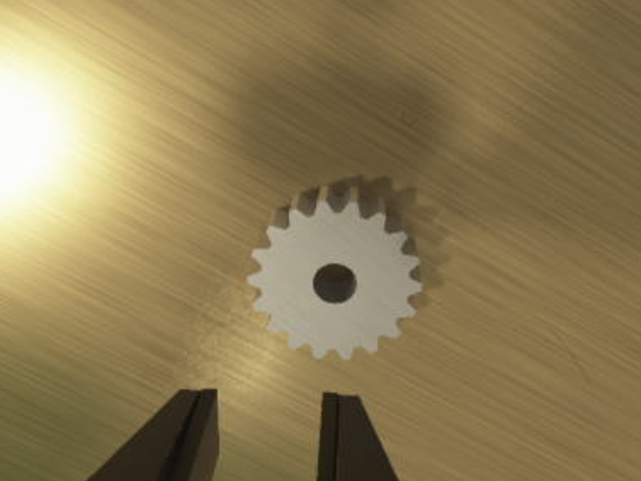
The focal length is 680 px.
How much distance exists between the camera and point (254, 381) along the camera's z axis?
0.185 m

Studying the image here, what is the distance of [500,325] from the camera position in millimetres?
175

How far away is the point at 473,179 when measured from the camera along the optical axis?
161 mm

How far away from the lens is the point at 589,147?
15.7cm

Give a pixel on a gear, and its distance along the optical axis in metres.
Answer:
(323,299), 0.162 metres

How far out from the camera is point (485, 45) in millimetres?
150

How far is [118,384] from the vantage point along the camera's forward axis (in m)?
0.188
